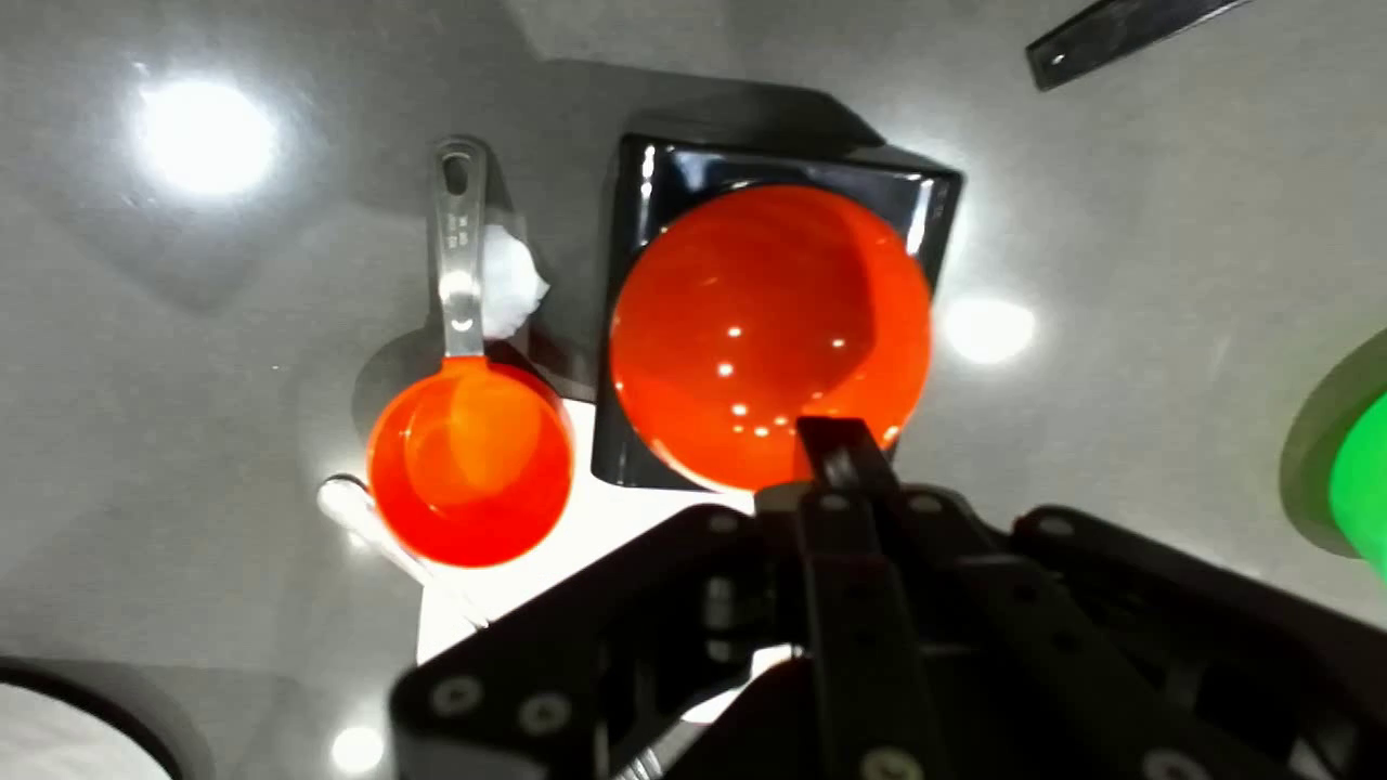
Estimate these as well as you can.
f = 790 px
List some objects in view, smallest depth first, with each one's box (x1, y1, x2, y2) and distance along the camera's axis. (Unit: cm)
white crumpled tissue: [482, 223, 549, 340], 29.8 cm
orange measuring cup: [367, 138, 574, 567], 32.4 cm
silver spoon: [316, 474, 490, 630], 33.9 cm

